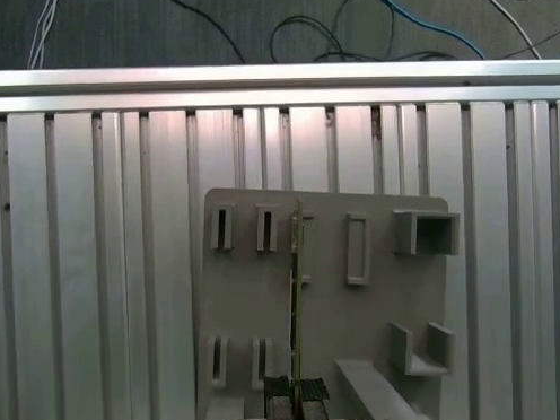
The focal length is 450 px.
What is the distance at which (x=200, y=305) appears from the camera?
0.369 meters

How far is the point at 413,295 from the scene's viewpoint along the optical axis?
0.380 meters

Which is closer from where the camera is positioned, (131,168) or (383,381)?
(383,381)

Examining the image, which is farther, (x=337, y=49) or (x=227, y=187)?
(x=337, y=49)

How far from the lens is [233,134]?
38.4cm

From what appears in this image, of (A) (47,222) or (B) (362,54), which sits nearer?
(A) (47,222)

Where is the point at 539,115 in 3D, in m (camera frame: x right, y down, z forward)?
(0.228, -0.083, 0.402)

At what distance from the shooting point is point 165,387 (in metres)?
0.370

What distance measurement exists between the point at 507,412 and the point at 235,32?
3.652ft

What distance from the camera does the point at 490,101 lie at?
400 mm

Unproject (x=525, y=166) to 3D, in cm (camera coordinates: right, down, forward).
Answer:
(21.5, -3.8, 39.9)

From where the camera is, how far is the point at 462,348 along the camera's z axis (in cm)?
38.9

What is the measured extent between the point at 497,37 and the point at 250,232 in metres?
1.226

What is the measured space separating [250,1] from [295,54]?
7.41 inches

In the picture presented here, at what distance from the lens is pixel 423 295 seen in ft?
1.249

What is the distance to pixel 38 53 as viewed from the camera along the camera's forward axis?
1191 millimetres

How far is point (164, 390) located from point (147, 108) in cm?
23.9

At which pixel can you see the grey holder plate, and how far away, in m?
(379, 322), 0.377 m
